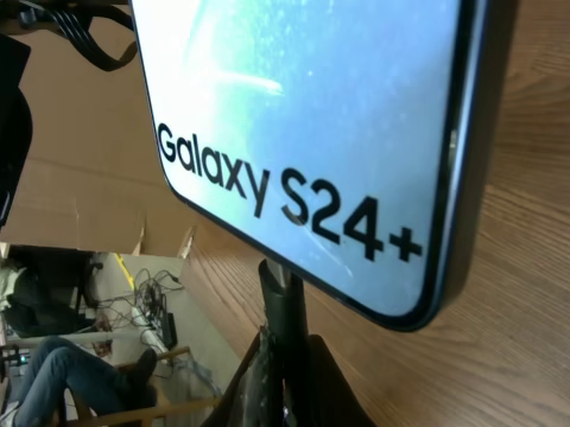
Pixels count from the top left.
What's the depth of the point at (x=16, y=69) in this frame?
The range from the camera to the point at (x=16, y=69) is 15.0 cm.
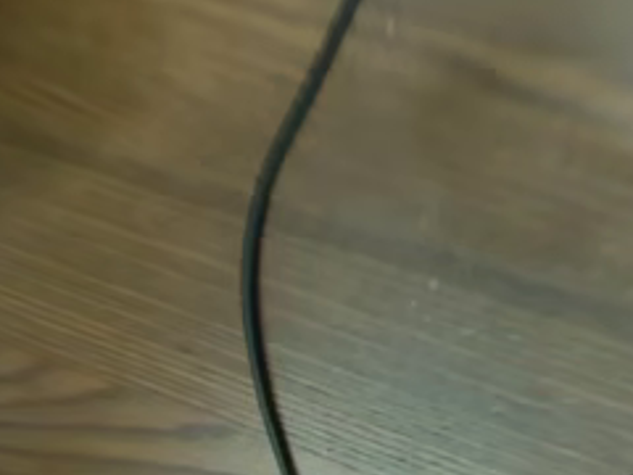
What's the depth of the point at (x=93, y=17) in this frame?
The range from the camera to the point at (x=93, y=17) is 30.9 cm.
